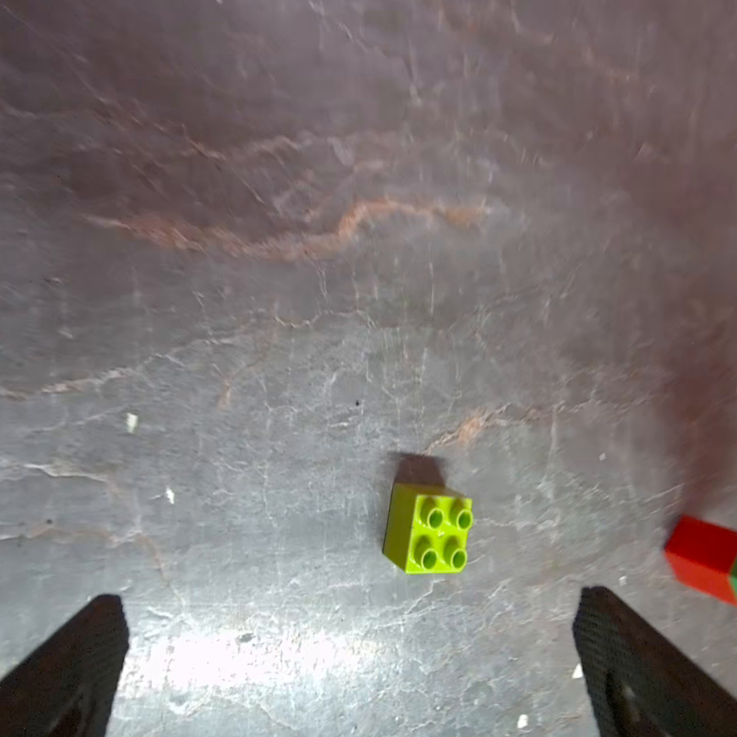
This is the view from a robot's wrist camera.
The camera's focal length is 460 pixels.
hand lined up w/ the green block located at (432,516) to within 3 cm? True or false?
False
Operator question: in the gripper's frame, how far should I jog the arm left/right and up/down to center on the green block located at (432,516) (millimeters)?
Move 35 mm to the right and 62 mm down.
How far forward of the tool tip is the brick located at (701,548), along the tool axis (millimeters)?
Roughly 152 mm.
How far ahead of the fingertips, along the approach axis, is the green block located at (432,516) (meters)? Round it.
Around 0.09 m to go.
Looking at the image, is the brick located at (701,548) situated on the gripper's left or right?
Looks like right.
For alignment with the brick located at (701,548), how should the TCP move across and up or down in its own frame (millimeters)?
Aligning the claw with the brick located at (701,548) in gripper coordinates takes 229 mm to the right and 154 mm down.
